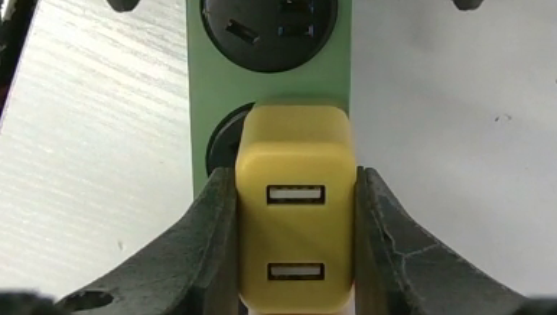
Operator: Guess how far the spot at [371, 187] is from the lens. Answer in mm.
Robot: 125
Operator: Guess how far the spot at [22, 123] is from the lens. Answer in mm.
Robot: 214
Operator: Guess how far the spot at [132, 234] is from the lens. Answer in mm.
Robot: 224
